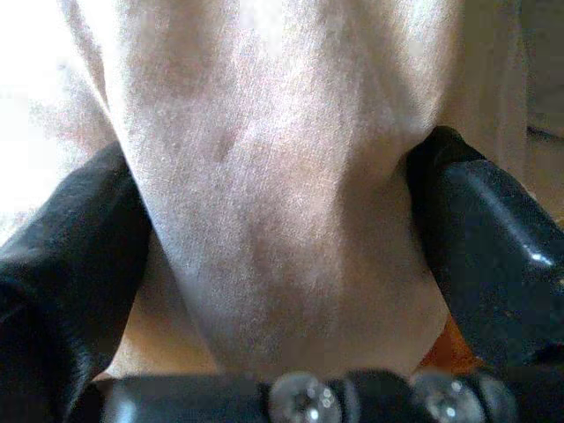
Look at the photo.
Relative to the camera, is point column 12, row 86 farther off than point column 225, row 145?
yep
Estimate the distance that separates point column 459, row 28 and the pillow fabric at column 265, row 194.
50 millimeters
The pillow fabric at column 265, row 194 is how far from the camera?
65 millimeters
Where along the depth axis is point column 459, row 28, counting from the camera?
68 millimeters
